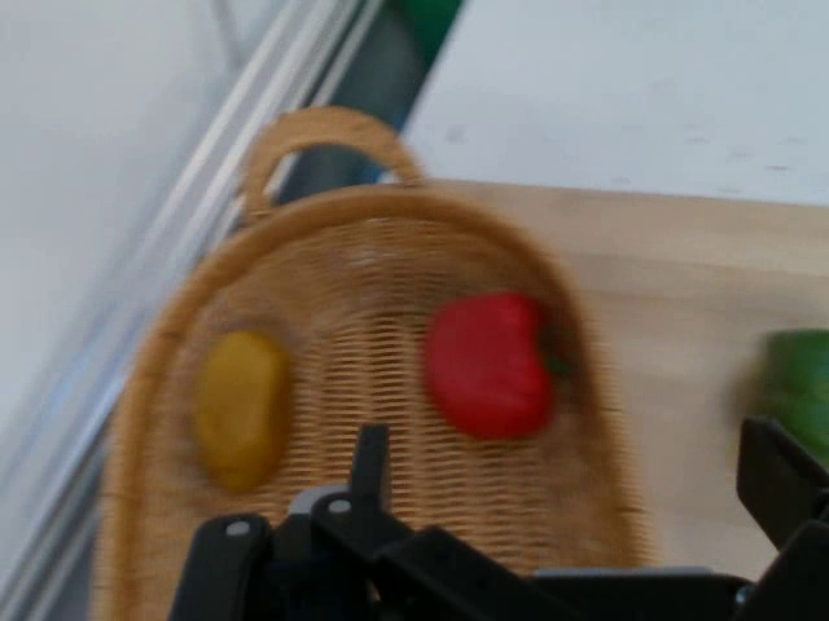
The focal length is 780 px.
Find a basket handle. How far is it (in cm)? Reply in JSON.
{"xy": [334, 126], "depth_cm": 41.5}
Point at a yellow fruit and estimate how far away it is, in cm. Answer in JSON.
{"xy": [242, 391], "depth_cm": 42.1}
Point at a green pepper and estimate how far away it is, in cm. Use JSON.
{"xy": [793, 400], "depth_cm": 34.4}
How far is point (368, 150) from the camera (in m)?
0.418
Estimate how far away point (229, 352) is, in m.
0.433
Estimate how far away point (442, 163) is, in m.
0.563
